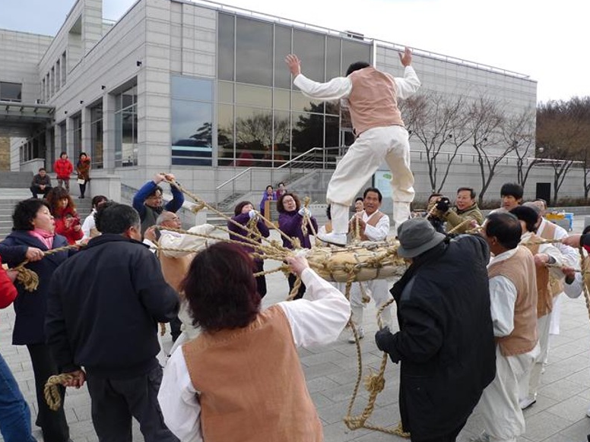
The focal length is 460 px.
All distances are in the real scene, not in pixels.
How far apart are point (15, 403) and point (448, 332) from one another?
263 centimetres

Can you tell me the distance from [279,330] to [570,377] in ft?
12.9

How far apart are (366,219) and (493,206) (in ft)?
69.0

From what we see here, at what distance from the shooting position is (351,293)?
5.83 metres

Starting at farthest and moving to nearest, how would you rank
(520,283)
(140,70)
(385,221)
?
(140,70) > (385,221) > (520,283)

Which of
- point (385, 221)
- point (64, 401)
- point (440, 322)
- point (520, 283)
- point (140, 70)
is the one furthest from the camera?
point (140, 70)

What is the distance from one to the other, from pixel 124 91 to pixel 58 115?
452 inches

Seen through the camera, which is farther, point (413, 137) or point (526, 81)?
point (526, 81)

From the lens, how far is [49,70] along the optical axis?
31995 mm

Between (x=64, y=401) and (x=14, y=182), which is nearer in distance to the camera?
(x=64, y=401)

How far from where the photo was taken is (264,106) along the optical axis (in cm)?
1928

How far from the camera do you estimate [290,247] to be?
509 cm

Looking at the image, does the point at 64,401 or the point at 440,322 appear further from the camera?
the point at 64,401

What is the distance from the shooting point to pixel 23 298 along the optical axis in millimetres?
3179

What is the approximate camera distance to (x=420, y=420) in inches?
94.0

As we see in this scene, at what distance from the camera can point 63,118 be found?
88.5 feet

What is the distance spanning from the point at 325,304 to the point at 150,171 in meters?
16.1

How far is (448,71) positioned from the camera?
79.3 ft

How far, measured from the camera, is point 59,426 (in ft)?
10.6

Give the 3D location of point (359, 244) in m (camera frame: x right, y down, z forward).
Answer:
(0.53, 0.20, 3.79)

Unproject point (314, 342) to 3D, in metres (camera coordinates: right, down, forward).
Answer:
(0.09, 0.53, 2.00)

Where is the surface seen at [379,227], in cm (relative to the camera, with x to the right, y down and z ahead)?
(92, 7, 499)

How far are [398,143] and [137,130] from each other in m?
16.0
